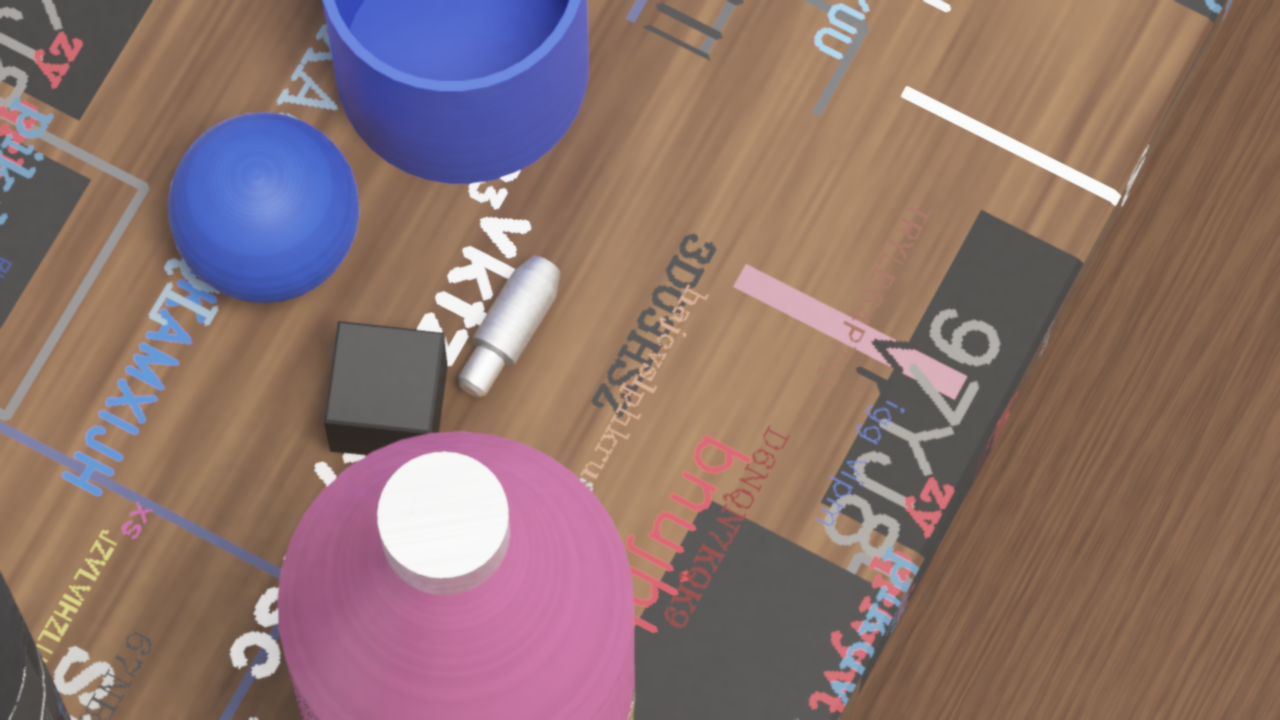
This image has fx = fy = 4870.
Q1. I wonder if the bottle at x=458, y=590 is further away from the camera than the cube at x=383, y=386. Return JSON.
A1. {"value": false}

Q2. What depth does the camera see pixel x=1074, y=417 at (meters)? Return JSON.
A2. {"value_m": 2.30}

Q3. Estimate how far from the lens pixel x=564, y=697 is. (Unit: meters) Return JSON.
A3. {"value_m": 1.18}

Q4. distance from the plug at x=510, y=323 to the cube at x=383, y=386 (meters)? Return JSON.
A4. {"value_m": 0.05}

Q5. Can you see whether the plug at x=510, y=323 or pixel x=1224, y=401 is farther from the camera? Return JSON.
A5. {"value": "pixel x=1224, y=401"}

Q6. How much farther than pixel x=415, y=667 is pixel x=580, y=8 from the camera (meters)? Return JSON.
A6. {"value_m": 0.26}

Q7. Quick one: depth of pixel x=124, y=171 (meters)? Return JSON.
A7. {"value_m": 1.48}

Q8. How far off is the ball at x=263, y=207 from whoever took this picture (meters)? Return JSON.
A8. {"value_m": 1.42}

